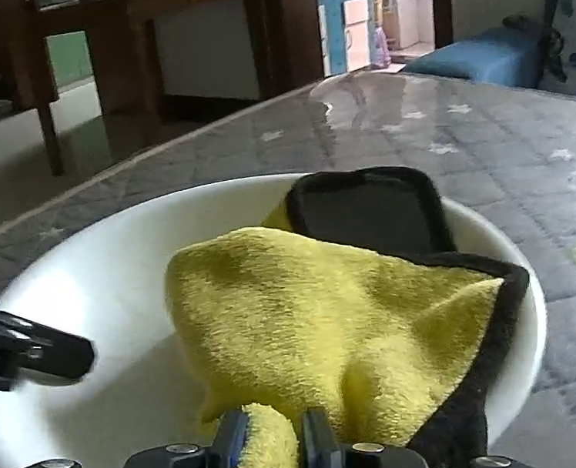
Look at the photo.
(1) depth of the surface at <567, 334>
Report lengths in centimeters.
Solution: 23.6 cm
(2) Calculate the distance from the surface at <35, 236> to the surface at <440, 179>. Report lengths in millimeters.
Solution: 293 mm
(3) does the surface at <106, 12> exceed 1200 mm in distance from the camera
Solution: Yes
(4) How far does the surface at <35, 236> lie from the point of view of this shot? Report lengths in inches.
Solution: 15.3 in
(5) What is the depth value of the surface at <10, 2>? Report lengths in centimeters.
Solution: 360.7 cm
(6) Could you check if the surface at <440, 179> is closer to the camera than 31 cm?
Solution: No
